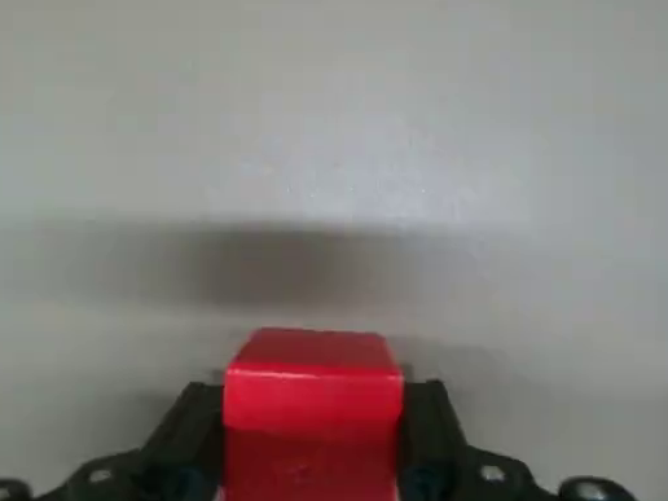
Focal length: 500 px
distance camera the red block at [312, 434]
approximately 12.6 cm
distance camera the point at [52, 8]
approximately 17.8 cm
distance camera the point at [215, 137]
approximately 18.0 cm
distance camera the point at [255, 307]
approximately 18.3 cm
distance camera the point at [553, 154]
approximately 18.3 cm
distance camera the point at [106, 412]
approximately 18.4 cm
